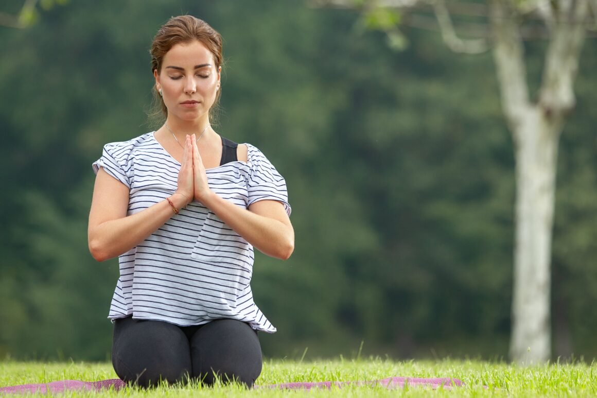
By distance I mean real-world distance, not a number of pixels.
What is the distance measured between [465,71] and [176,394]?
35538 mm

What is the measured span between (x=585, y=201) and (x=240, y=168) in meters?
30.4

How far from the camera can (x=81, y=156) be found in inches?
1511

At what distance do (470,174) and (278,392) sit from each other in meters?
34.8

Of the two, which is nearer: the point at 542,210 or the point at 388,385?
the point at 388,385

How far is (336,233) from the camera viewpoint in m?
39.7

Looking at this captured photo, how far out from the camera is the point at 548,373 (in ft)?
25.6

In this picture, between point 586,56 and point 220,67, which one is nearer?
point 220,67

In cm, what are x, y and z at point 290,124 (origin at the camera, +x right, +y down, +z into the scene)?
(-19, -172, 3903)

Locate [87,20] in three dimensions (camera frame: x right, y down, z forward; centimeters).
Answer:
(-493, -418, 3934)

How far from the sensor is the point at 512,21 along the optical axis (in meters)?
20.8

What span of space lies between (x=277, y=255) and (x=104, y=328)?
2852 centimetres

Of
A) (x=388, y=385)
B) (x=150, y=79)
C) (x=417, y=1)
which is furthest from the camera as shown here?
(x=150, y=79)

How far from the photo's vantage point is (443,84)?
134 feet

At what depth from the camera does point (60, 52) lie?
130ft

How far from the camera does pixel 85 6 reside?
131 ft

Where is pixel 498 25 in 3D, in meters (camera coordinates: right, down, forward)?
(2.55, -2.21, 21.48)

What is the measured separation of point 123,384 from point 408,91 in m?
34.2

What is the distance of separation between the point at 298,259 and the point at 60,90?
6805mm

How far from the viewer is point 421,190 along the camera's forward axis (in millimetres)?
41562

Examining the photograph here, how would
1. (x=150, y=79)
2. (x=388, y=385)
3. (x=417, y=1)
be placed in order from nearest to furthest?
(x=388, y=385) < (x=417, y=1) < (x=150, y=79)

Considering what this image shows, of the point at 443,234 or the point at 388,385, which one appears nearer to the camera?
the point at 388,385

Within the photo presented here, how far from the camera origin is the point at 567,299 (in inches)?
1524
